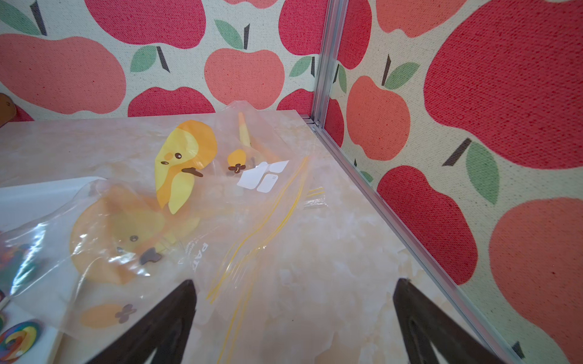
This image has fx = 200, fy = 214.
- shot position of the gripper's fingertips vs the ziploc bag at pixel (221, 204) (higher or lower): Lower
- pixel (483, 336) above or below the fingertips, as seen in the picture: Below
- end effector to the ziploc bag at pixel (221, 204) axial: 6.7 in
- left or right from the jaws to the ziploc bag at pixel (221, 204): Left
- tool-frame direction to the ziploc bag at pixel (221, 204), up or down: Down
